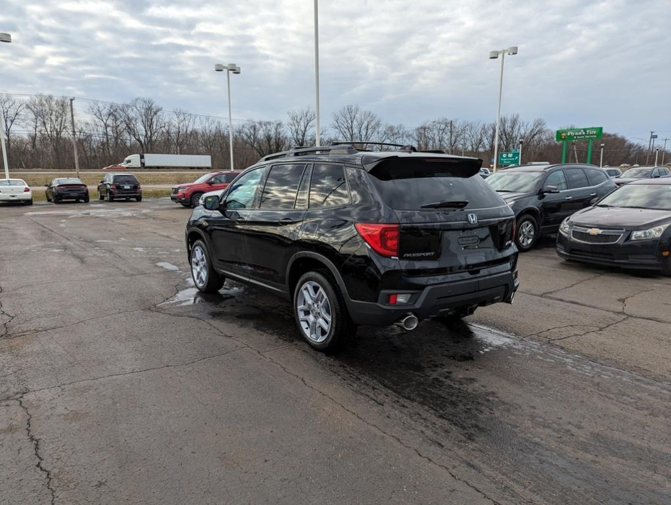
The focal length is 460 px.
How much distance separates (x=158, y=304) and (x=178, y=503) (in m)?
4.11

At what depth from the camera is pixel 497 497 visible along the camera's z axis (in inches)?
96.6

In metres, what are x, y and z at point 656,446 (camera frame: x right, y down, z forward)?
(2.01, 1.22, 2.89)

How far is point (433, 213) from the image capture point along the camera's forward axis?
391 centimetres

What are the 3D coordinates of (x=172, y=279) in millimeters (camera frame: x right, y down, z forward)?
(-2727, 444, 7703)

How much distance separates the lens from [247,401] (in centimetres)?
350

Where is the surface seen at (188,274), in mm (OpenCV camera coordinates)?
(-2567, 385, 8062)

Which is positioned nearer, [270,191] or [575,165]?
[270,191]

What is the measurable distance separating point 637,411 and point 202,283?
528 centimetres

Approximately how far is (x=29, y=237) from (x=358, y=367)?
40.9ft

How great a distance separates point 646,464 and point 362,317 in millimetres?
2121

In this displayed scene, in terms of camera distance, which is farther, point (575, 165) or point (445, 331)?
point (575, 165)

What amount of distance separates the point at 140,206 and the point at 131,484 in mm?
25153

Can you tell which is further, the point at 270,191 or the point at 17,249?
the point at 17,249

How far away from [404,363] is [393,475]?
1.58m

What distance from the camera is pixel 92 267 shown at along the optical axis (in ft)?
28.4

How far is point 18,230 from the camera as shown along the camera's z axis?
1440cm

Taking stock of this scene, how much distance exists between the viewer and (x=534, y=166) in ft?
38.1

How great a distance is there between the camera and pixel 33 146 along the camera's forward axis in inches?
3147

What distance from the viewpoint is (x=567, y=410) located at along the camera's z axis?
3.35 m

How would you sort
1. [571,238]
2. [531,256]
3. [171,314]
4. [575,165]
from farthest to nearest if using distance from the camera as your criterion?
[575,165], [531,256], [571,238], [171,314]

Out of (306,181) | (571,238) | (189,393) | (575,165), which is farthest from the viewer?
(575,165)

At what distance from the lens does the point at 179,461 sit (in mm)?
2771
